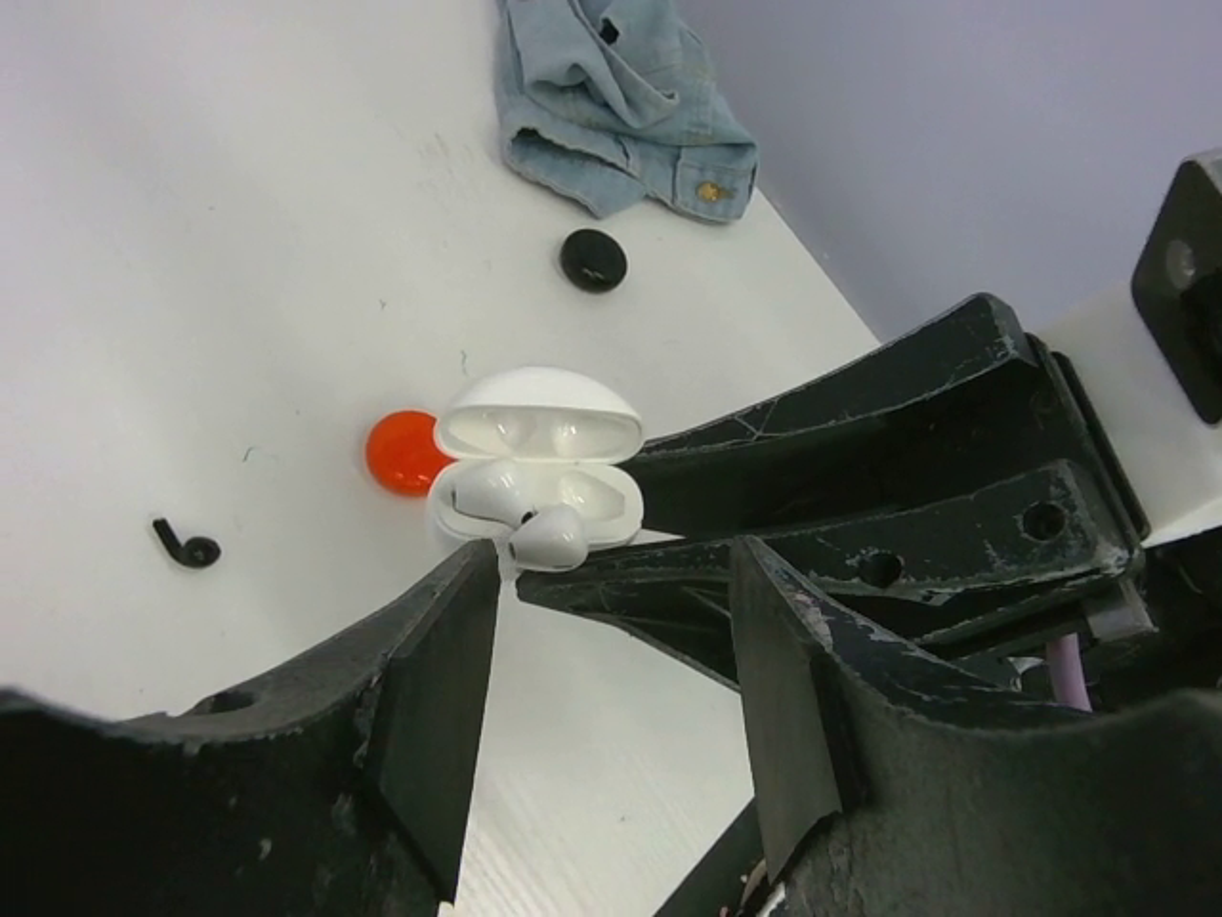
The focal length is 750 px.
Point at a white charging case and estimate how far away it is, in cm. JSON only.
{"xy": [558, 421], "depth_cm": 16.4}
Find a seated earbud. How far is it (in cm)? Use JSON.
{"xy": [548, 545], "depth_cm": 16.0}
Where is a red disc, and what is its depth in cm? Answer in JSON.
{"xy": [405, 459], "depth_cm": 39.4}
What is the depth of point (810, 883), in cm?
8.7
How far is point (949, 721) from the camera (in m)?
0.06
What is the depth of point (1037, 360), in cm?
16.4
